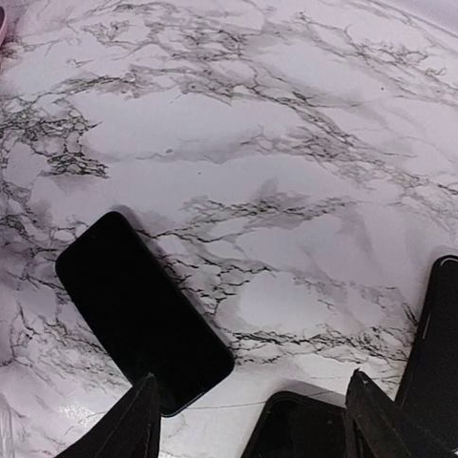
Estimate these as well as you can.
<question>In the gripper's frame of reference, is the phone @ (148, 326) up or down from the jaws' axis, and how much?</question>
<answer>down 67 millimeters</answer>
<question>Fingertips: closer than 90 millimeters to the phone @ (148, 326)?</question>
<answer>no</answer>
